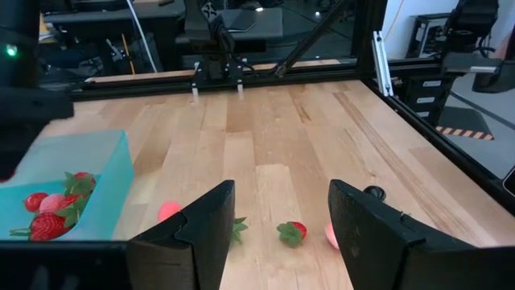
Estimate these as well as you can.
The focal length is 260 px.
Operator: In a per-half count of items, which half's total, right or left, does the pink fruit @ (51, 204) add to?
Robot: left
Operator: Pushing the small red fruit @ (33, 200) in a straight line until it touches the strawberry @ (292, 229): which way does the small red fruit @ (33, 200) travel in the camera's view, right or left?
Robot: right
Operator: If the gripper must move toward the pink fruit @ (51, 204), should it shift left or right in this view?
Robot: left
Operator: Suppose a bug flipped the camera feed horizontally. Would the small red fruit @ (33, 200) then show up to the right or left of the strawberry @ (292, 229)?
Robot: right
